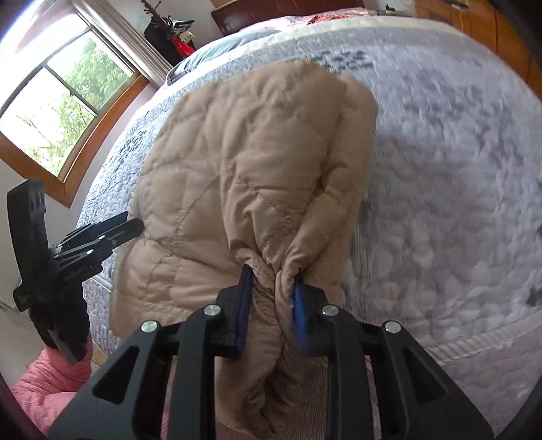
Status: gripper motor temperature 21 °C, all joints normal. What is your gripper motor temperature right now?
21 °C
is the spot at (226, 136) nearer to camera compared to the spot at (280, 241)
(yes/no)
no
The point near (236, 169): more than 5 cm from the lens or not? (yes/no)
yes
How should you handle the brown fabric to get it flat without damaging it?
Grip it gently by its edges and spread it out slowly, without yanking on the creases.
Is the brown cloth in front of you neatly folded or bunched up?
Bunched up and wrinkled
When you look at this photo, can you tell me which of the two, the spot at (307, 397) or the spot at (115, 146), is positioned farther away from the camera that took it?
the spot at (115, 146)
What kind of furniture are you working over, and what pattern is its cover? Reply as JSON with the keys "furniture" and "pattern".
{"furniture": "bed", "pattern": "floral"}
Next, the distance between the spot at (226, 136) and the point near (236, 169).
roughly 2.9 cm
